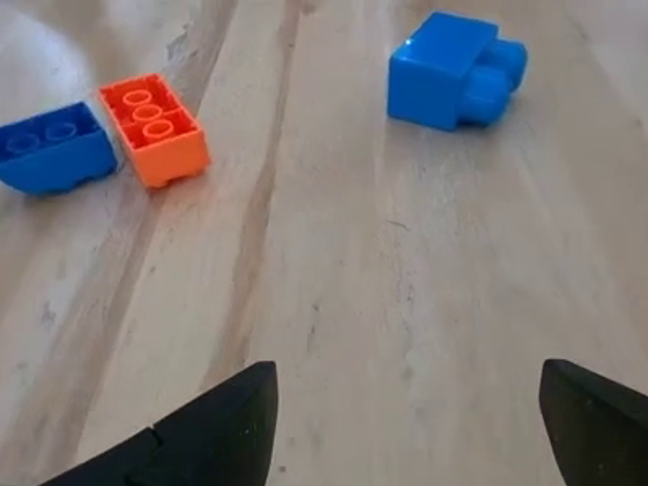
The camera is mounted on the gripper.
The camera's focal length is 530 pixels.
The orange brick at x=156, y=125, left or right of the fingertips, and how much?

left: 0.102 metres

In the image seen by the wrist camera, must the arm shift upward or downward to aim at the orange brick at x=156, y=125?

up

Which way to the blue brick at x=457, y=67 from the tool tip, left or right?

right

What is the projected distance from the fingertips to the orange brick at x=156, y=125 along the approach direction?

0.156 metres

What's the approach-axis offset to the blue brick at x=457, y=67 from the fingertips?

0.178 metres

How far is the blue brick at x=457, y=67 displaced vertically from the end effector's aim, in the end effector frame?

up: 0.068 metres

